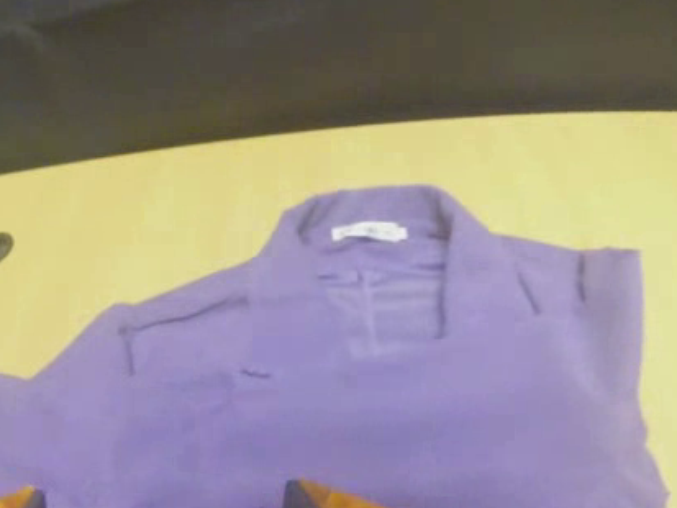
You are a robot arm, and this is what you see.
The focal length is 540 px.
The picture puts the purple garment @ (345, 392) at a depth of 292 mm.
Of pixel (527, 226) and pixel (268, 446), the one nearer the lens is pixel (268, 446).
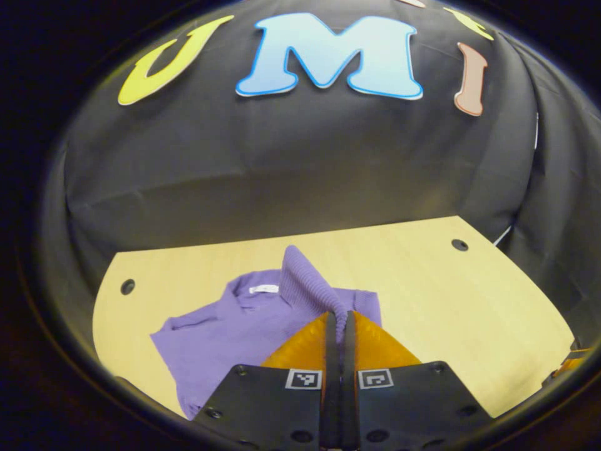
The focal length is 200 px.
The picture puts the purple garment @ (233, 326) at a depth of 263 mm.
Of the wooden table @ (439, 300) and pixel (211, 106), the one nearer the lens is the wooden table @ (439, 300).
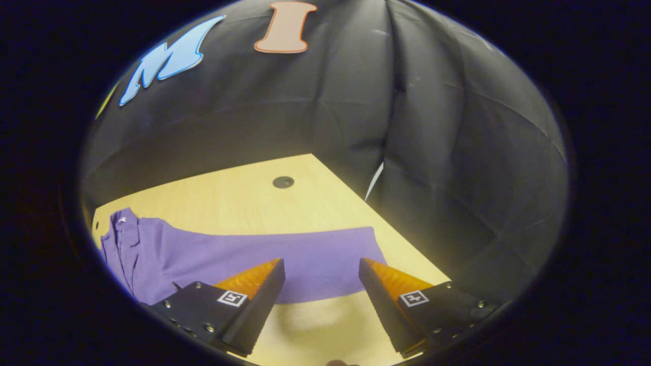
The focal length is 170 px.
The picture puts pixel (193, 241) at a depth of 194 mm.
Of the desk @ (239, 198) and the purple shirt @ (213, 259), the one nearer the lens is the purple shirt.
